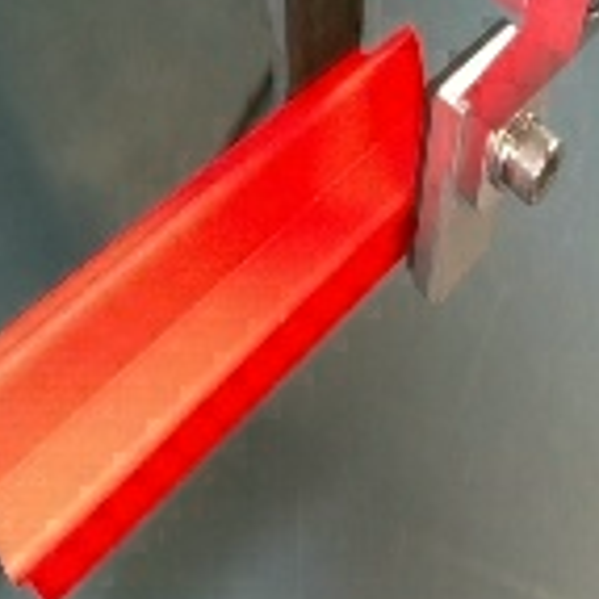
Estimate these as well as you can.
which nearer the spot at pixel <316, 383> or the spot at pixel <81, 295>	The spot at pixel <81, 295>
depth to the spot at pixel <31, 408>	0.110 m
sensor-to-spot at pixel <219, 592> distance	0.159 m
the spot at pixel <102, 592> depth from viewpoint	0.161 m
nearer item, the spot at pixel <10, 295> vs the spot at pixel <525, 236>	The spot at pixel <10, 295>
